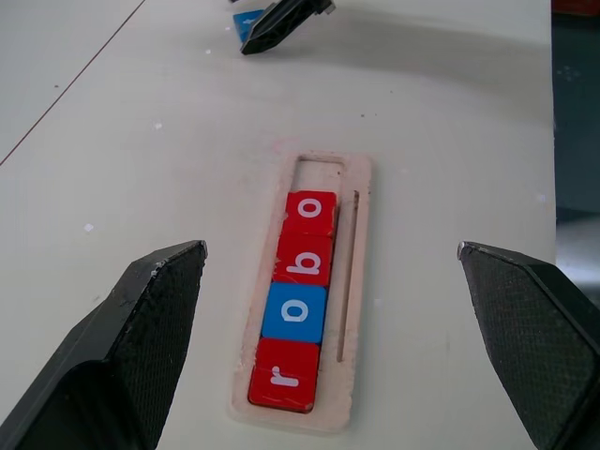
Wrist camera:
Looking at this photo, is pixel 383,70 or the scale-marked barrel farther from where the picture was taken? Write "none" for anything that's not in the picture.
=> none
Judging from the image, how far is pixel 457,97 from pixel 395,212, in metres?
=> 0.118
